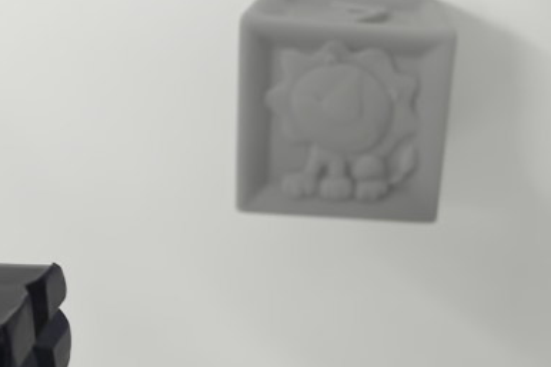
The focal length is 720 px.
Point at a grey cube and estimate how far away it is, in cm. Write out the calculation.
Pixel: (346, 73)
Endpoints: (240, 98), (447, 110)
Span in pixels = √((447 - 240)² + (110 - 98)²) = 207 px
True span ≈ 5.3 cm
Depth = focal length · true span / span in pixels = 720 · 5.3 / 207 = 18.4 cm
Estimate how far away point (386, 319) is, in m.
0.260
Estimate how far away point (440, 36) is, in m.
0.181
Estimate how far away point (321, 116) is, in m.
0.186
